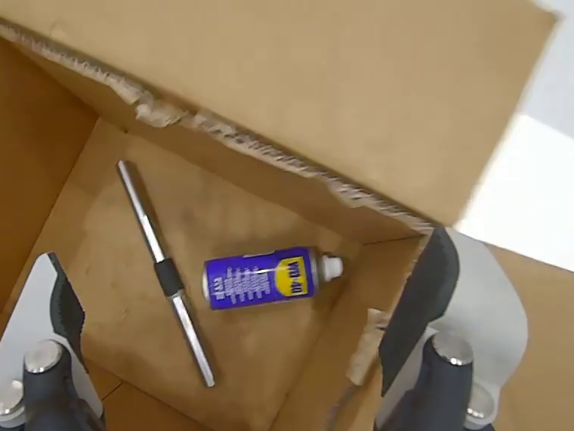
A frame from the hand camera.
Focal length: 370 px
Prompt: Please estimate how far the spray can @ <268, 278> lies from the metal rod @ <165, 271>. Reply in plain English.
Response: Taking depth into account, the spray can @ <268, 278> and the metal rod @ <165, 271> are 9.8 cm apart.

